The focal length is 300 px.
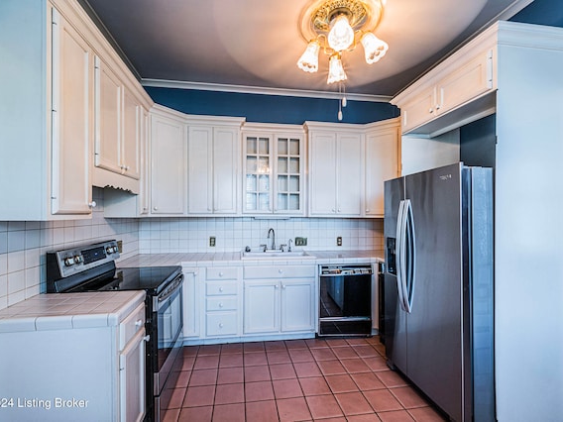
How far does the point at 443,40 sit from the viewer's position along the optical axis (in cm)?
246

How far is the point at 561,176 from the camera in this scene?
67.2 inches

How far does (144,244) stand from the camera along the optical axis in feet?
11.4

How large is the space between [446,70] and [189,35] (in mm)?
2022

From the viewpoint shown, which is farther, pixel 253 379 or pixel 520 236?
pixel 253 379

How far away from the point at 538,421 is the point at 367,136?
2.79 meters

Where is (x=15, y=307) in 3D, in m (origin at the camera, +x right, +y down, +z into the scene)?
(-1.33, 0.48, 1.55)

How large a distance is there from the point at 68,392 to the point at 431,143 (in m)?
3.07

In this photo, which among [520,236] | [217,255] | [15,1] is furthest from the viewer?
[217,255]

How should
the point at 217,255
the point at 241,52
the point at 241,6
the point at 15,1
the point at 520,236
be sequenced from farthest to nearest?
the point at 217,255 → the point at 241,52 → the point at 241,6 → the point at 520,236 → the point at 15,1

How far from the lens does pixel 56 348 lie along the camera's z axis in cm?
141

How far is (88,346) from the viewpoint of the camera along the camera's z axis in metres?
1.43

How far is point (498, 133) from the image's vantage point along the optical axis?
1693 mm

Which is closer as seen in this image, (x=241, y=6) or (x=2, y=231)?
(x=2, y=231)

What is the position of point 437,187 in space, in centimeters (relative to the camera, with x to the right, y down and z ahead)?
(102, -15, 190)

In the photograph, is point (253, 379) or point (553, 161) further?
point (253, 379)

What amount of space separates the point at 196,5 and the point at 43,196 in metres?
1.64

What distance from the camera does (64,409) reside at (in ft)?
4.60

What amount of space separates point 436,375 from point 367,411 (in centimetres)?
53

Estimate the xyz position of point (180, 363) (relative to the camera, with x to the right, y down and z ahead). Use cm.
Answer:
(-86, 131, 261)

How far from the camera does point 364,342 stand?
308 centimetres

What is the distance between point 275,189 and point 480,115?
6.76 feet

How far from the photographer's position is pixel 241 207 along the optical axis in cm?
335
